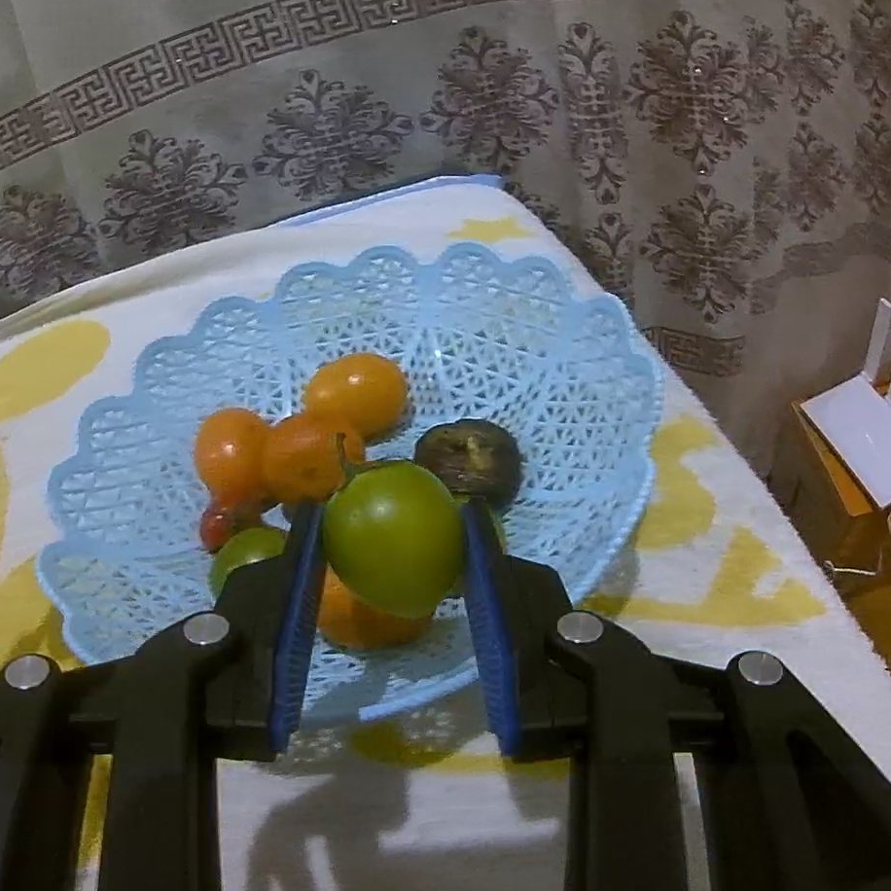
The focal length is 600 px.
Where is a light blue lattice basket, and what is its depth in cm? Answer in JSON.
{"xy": [488, 338], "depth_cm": 25.3}
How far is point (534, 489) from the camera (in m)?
0.201
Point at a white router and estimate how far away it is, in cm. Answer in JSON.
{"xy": [888, 456], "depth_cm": 61.0}
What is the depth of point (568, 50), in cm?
39.6
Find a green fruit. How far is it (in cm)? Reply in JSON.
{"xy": [391, 526], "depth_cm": 10.6}
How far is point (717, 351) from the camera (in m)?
0.564
